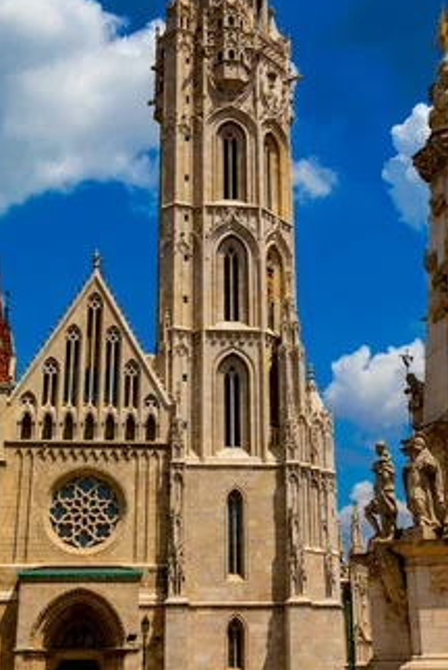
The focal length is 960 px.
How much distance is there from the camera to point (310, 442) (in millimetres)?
42721

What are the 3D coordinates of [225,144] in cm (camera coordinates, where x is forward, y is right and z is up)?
(4721, 5, 952)

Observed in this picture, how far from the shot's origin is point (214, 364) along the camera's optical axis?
43.0 m

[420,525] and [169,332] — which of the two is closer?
[420,525]

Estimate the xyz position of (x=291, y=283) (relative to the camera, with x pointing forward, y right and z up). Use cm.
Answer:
(4618, 325, 252)

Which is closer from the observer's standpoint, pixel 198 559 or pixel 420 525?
pixel 420 525

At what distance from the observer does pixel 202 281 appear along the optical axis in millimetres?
44058

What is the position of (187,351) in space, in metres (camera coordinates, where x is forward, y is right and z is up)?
(43.13, -1.62, -0.71)

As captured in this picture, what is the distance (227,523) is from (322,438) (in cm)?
682

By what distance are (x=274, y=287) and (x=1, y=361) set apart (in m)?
13.5

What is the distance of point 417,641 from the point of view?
49.7 feet

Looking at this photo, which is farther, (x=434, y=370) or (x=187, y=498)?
(x=187, y=498)

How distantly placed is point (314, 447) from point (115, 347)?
989 cm

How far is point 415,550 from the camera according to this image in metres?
15.3

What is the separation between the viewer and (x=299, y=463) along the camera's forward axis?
1642 inches

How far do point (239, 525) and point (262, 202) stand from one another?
15.2 metres

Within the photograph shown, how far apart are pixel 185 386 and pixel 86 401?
439 cm

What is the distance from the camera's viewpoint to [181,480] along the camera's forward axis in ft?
132

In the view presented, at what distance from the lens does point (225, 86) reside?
47502 millimetres

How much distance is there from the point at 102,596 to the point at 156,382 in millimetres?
9148

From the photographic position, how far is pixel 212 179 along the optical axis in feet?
151
